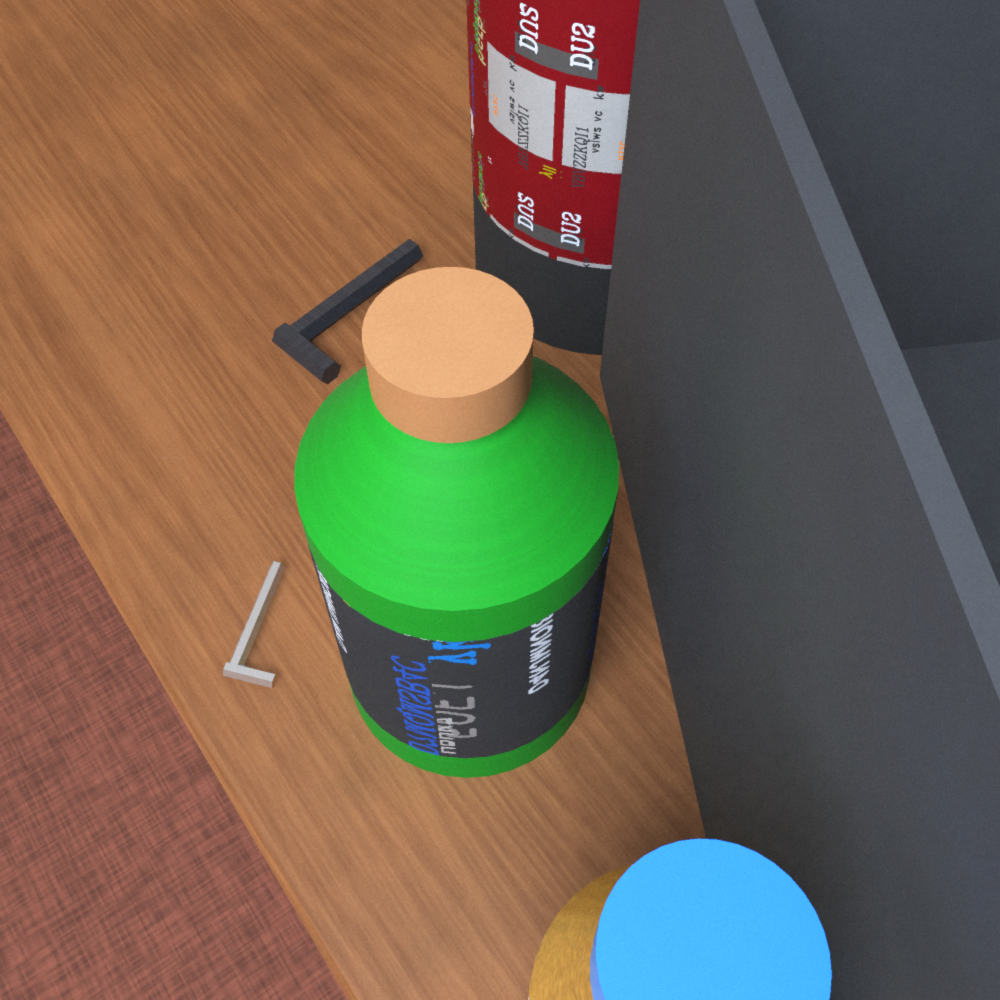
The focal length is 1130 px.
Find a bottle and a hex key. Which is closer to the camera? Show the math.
Bottle: at (460, 526), depth ≈ 20.9 cm
Hex key: at (251, 632), depth ≈ 31.5 cm
Compare the depths: 20.9 < 31.5
Closer to the camera: bottle
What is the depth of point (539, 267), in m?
0.35
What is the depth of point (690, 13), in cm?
21.6
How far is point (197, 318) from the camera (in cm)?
38.2
